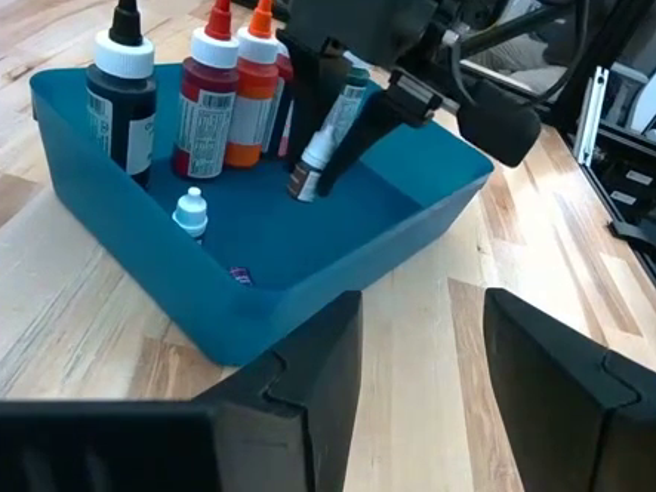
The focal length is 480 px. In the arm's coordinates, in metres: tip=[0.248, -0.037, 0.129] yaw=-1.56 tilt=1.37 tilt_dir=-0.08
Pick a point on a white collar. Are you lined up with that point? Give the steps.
White collar: at (125, 58)
Going straight down, the gripper lands: below the picture
Error right in the picture ≈ -0.137 m
Error up in the picture ≈ 0.167 m
Picture right, in the arm's axes = (cos(yaw), sin(yaw)) = (cos(-1.56), sin(-1.56)) = (0.011, -1.000)
Picture up, in the arm's axes = (-sin(yaw), cos(yaw)) = (1.000, 0.011)
Move = error right × picture right + error up × picture up = -0.137 × (0.011, -1.000) + 0.167 × (1.000, 0.011) = (0.165, 0.139) m
Goal = tip + move = (0.248, -0.037) + (0.165, 0.139) = (0.413, 0.102) m
Length of the move = √(0.165² + 0.139²) = 0.216 m
Lined up (within 0.02 m)? 0.216 ≥ 0.02, so no
